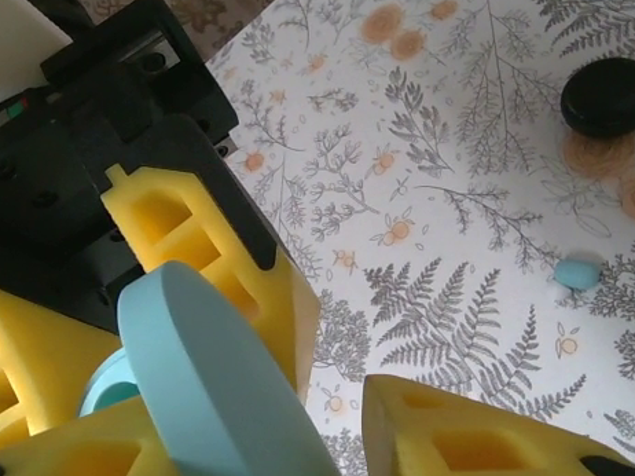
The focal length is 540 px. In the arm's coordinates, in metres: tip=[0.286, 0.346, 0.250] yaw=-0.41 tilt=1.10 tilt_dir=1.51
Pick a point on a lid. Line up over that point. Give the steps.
Lid: at (217, 396)
Going straight down, the gripper lands at: (289, 401)
Gap right in the image ~ 0.010 m, ignoring height (the point only appears left of the landing spot because of the viewpoint)
Gap up in the image ~ -0.006 m
Image right, in the arm's axes = (cos(yaw), sin(yaw)) = (cos(-0.41), sin(-0.41)) = (0.917, -0.399)
Image up, in the arm's axes = (-sin(yaw), cos(yaw)) = (0.399, 0.917)
Move = gap right * image right + gap up * image up = 0.010 * (0.917, -0.399) + (-0.006) * (0.399, 0.917) = (0.007, -0.009) m
Goal = tip + move = (0.286, 0.346) + (0.007, -0.009) = (0.293, 0.337) m
Length of the move = sqrt(0.007**2 + (-0.009)**2) = 0.011 m
Already lined up (within 0.02 m)? 0.011 < 0.02, so yes
